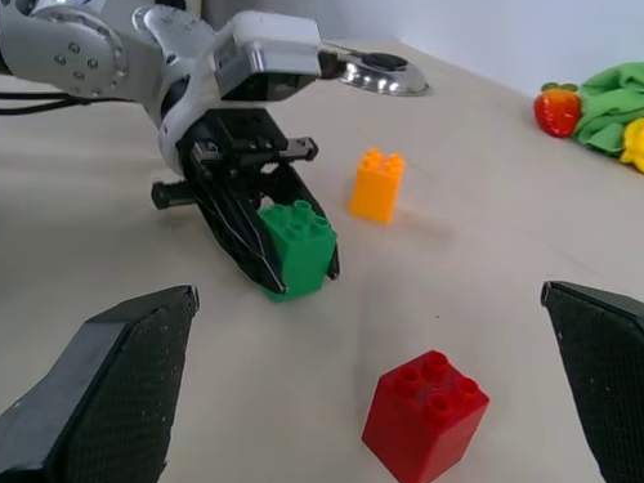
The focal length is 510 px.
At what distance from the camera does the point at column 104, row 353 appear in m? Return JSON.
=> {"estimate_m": 0.070}
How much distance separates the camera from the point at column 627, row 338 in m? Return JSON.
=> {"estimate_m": 0.073}
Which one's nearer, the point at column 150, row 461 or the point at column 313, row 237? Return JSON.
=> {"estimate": "point at column 150, row 461"}
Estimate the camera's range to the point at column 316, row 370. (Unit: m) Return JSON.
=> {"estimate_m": 0.239}
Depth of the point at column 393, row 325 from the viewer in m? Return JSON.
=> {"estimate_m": 0.274}
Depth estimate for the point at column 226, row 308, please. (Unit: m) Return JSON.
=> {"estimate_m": 0.269}
